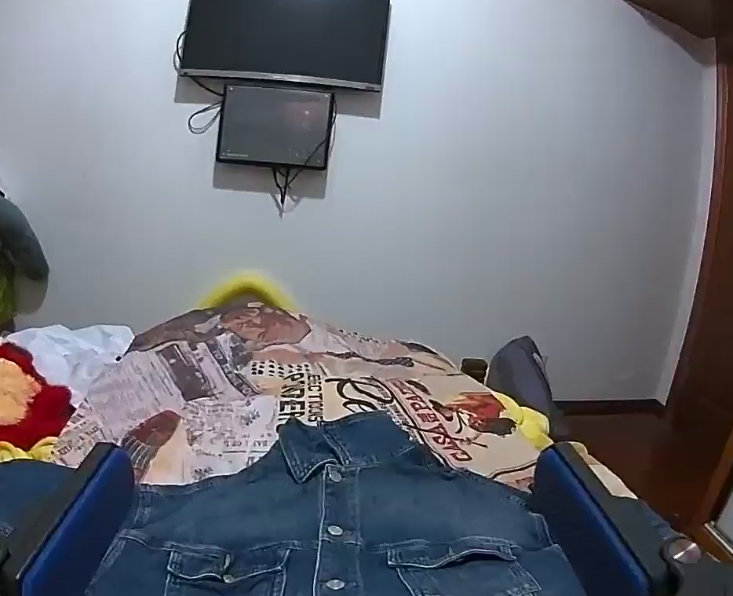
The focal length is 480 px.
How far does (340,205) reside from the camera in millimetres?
1801

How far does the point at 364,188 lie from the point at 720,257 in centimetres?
174.6

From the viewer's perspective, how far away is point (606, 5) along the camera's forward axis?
1759mm

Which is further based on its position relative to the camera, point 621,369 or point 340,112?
point 621,369

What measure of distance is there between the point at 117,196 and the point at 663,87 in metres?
2.54

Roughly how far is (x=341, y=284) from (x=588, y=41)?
1568 mm

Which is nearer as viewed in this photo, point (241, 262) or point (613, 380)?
point (241, 262)

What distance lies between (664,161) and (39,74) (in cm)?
283.5

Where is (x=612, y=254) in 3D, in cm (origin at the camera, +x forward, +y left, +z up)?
(203.5, -114.8, 20.8)

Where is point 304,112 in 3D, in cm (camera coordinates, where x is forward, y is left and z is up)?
(162.6, 21.3, 66.3)

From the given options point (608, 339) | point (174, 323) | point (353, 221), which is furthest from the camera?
point (608, 339)

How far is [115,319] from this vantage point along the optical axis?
1759mm

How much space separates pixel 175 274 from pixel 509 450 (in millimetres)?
1459

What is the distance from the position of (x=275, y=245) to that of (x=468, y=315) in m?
0.84

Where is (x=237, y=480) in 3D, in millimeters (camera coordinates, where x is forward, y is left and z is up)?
(579, 166, -237)

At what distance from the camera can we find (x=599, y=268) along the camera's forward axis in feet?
6.70

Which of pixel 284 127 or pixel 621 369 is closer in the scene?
pixel 284 127

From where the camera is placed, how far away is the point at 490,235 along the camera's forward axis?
1918 mm

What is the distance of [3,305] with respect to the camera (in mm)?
1511

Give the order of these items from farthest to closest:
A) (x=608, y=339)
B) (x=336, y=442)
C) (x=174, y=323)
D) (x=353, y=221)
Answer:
(x=608, y=339), (x=353, y=221), (x=174, y=323), (x=336, y=442)

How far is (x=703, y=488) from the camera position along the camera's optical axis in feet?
5.00

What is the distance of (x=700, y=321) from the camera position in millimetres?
1983

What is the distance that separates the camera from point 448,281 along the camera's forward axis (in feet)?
6.36
